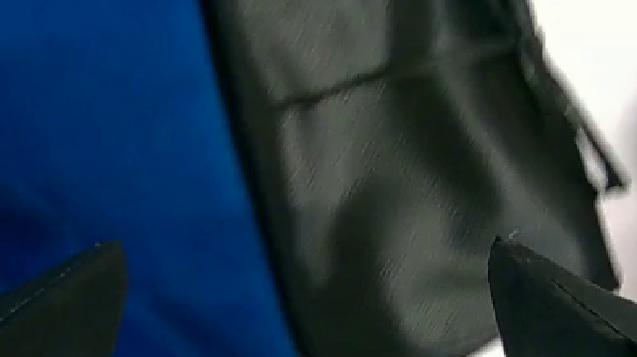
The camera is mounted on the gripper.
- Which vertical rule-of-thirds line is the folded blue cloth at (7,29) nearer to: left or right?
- Left
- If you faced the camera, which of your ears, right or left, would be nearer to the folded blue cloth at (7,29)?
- Right
